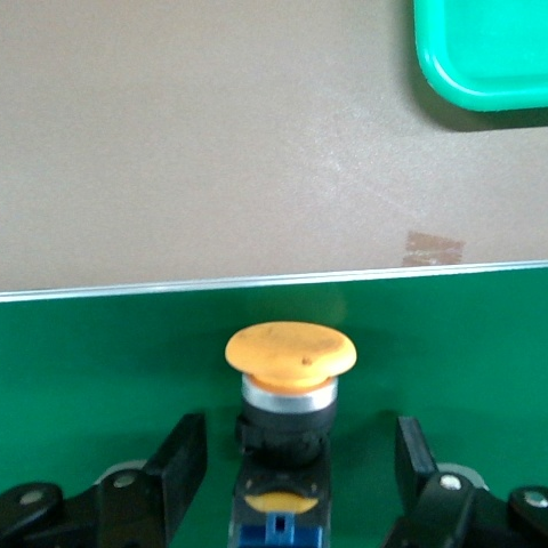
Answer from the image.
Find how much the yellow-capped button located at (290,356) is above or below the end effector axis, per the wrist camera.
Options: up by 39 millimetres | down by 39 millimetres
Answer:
up by 39 millimetres
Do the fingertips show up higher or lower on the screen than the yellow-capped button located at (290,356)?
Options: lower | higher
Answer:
lower
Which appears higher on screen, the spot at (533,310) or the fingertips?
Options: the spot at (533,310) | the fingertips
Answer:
the spot at (533,310)
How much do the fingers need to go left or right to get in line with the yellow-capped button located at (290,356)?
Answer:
left by 2 millimetres
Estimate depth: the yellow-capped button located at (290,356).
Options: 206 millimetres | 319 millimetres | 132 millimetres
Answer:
132 millimetres
